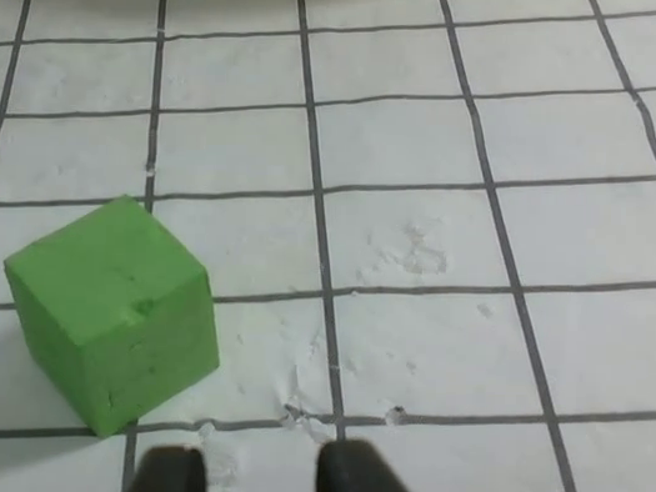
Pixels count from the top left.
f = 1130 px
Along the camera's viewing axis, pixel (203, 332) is twenty-six centimetres out.
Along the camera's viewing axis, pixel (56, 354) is twenty-six centimetres out.
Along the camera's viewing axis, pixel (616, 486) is twenty-six centimetres out.
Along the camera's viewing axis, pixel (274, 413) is twenty-seven centimetres out.
